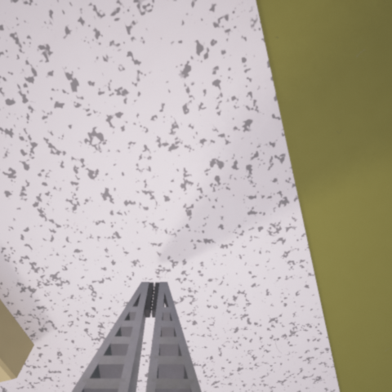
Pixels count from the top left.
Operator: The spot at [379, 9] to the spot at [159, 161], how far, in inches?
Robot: Close to 4.4 inches.
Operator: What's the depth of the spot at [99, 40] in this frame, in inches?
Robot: 4.0 inches from the camera.
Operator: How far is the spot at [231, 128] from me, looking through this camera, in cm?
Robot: About 12.1 centimeters from the camera.
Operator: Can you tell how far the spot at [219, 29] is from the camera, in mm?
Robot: Looks like 105 millimeters.
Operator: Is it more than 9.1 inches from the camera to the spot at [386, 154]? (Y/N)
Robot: N.
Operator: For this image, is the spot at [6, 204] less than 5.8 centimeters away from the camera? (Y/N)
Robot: N.
